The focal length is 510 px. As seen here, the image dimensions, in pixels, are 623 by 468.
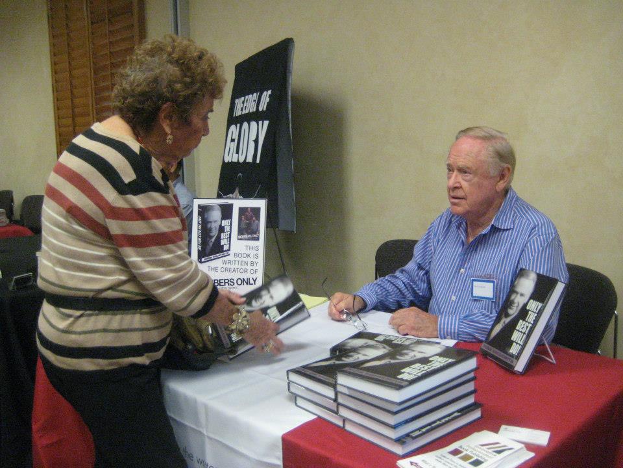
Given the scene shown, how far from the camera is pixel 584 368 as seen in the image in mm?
1386

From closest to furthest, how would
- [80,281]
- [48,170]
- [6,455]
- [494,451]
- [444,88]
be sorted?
[494,451], [80,281], [6,455], [444,88], [48,170]

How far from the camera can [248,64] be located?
339 cm

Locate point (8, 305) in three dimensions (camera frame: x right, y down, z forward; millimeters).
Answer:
(-1317, 309, 2203)

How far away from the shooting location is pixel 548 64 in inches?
95.2

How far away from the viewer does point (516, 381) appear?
1285 mm

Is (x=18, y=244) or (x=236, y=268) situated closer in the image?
(x=236, y=268)

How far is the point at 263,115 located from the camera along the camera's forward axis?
3.16m

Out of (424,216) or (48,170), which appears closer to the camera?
(424,216)

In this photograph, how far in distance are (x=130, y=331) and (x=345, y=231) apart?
2.40 m

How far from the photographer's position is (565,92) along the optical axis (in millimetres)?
2379

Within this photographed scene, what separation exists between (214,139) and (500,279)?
10.6 feet

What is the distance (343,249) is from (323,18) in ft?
5.08

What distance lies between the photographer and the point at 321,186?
3535 millimetres

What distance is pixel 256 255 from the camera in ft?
7.50

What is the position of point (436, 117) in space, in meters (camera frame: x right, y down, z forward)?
(0.71, -0.66, 2.87)

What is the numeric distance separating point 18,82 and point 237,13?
415 centimetres

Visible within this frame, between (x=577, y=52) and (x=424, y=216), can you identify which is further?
(x=424, y=216)

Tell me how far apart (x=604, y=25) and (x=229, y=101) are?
2.89m

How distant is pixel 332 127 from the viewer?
3402mm

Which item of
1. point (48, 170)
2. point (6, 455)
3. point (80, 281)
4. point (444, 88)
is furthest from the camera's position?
point (48, 170)

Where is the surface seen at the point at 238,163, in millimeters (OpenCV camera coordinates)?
(-483, -465, 3354)

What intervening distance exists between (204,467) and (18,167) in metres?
6.80
